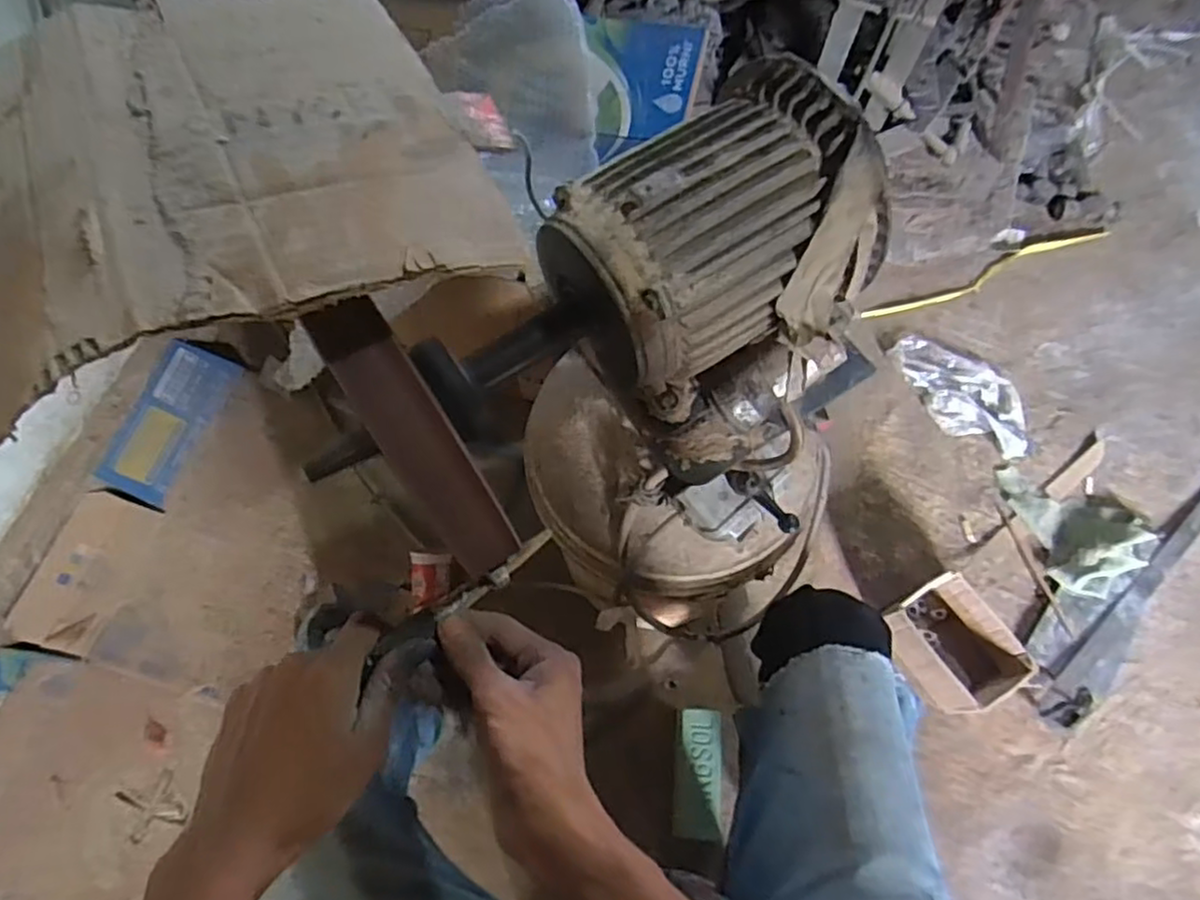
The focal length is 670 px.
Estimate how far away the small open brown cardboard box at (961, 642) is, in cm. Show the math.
Edge pixels: (912, 593), (999, 702)
Physical size ≈ 18.8 cm
Size in the image = √((999 − 912)² + (702 − 593)²) = 139 px
Distance = focal length × physical size ÷ size in the image = 670 × 18.8 ÷ 139 = 90.6 cm
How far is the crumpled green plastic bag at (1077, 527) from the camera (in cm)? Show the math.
Edge pixels: (997, 488), (1158, 537)
Physical size ≈ 24.7 cm
Size in the image = √((1158 − 997)² + (537 − 488)²) = 168 px
Distance = focal length × physical size ÷ size in the image = 670 × 24.7 ÷ 168 = 98.5 cm
